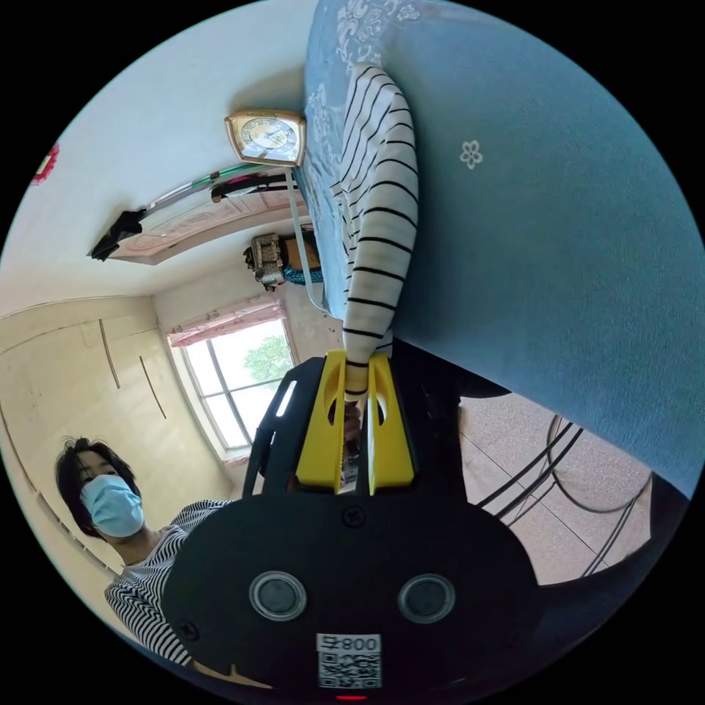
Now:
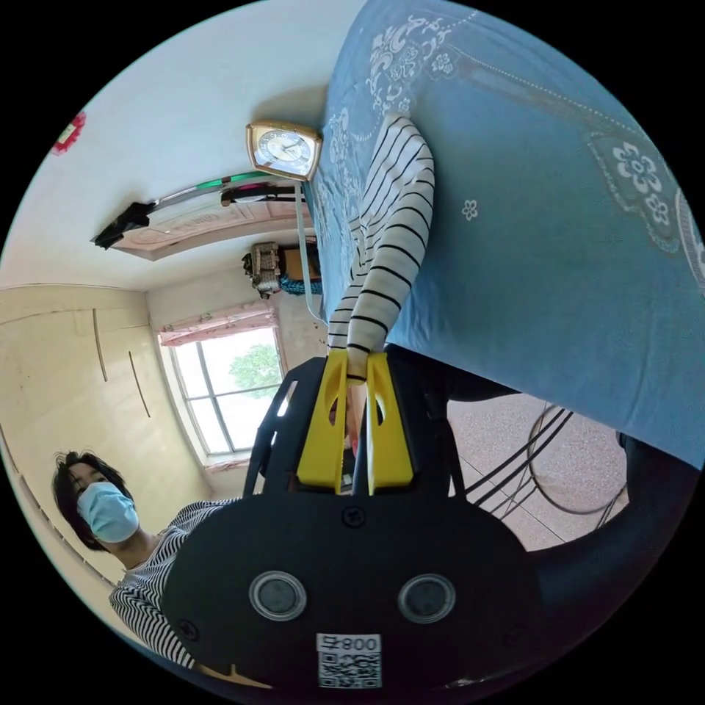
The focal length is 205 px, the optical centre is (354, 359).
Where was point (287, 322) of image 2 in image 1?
[295, 312]
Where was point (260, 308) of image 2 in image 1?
[266, 301]
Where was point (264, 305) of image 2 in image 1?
[270, 297]
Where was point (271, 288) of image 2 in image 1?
[275, 280]
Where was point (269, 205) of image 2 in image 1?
[263, 197]
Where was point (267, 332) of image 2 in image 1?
[276, 324]
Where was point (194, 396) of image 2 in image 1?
[209, 393]
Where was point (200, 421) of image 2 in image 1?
[217, 417]
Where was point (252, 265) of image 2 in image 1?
[253, 259]
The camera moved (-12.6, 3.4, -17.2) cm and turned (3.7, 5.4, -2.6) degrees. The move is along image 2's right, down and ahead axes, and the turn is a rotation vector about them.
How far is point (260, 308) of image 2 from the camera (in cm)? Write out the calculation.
In image 1: (266, 301)
Lens distortion: too large to triangulate
Depth by eye ≈ 390.1 cm
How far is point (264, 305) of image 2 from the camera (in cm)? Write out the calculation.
In image 1: (270, 297)
Lens distortion: too large to triangulate
Depth by eye ≈ 392.2 cm
